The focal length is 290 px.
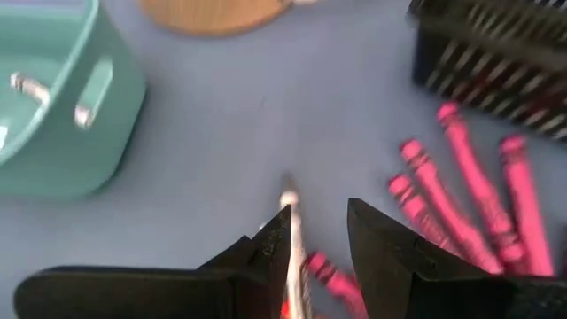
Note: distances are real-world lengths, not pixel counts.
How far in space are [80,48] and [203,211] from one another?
88 mm

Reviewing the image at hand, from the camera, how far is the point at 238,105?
167mm

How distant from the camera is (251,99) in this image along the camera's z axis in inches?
6.60

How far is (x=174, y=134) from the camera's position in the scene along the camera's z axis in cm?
16.4

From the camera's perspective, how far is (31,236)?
14.9cm

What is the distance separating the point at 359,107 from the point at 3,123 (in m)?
0.213

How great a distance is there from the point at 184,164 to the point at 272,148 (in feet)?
0.160

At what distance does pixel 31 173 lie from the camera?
0.362ft

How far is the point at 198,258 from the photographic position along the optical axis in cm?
13.8

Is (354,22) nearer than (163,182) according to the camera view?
No

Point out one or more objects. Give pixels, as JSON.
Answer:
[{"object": "crayon", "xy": [291, 232]}]

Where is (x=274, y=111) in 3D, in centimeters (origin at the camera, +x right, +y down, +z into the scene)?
(-0.7, -2.9, 16.4)

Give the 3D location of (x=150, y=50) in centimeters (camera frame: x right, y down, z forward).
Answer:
(-9.0, -7.4, 18.8)

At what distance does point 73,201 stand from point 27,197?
0.028 meters

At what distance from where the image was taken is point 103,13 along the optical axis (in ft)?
0.412

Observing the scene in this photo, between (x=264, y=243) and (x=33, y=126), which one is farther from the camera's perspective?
(x=33, y=126)

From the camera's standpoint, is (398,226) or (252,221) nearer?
(398,226)

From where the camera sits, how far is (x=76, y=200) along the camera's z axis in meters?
0.154
